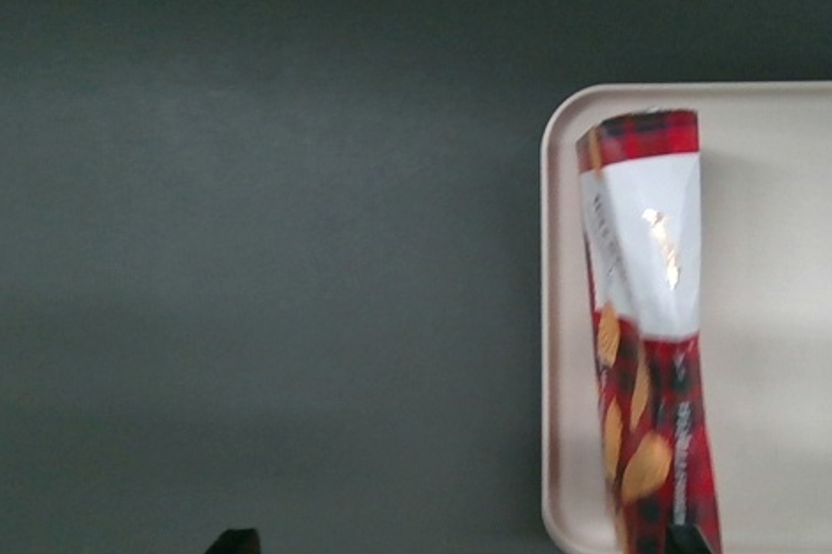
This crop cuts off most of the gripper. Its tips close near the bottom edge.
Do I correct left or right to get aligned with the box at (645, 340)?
right
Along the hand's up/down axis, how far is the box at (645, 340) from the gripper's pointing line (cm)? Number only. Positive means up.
+2.2
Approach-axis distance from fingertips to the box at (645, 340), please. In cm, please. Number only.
11.9
